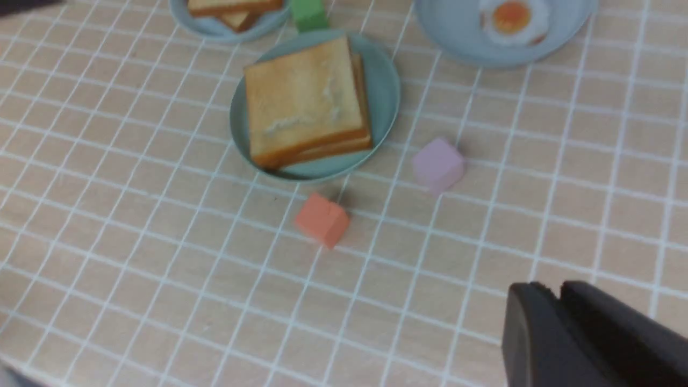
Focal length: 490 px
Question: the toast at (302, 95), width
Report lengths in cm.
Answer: Close to 11.5 centimeters.

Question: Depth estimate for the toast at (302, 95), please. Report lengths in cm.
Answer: It's roughly 49.3 centimeters from the lens.

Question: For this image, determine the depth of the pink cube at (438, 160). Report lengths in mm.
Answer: I'd say 448 millimeters.

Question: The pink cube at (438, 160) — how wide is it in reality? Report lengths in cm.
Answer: That'd be about 4.6 centimeters.

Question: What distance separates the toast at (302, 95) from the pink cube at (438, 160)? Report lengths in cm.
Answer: About 15.4 centimeters apart.

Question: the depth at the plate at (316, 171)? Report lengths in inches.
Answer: Approximately 19.9 inches.

